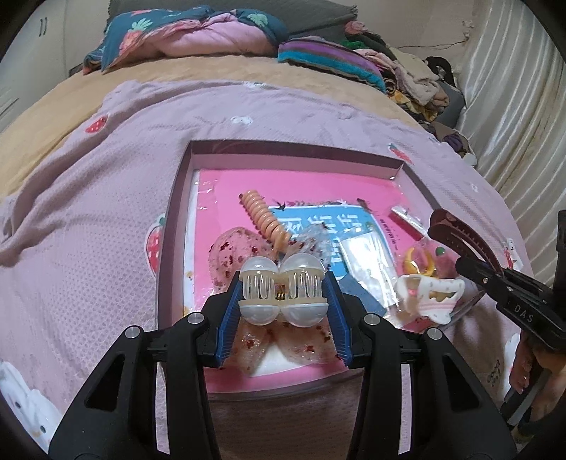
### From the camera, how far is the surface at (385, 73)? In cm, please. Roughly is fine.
116 cm

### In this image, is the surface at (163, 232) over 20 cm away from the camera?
No

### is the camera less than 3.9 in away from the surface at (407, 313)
No

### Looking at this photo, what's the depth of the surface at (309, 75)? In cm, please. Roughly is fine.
73 cm

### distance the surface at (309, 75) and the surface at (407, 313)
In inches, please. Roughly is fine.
35 in

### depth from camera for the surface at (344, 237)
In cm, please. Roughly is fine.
21 cm

